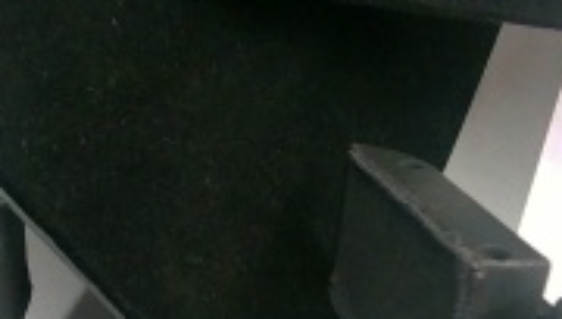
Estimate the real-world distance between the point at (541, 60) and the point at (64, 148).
6.6 inches
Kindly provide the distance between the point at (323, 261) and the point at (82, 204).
1.6 inches
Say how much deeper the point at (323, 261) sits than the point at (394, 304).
1.0 inches
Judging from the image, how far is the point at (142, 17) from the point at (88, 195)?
1.0 inches
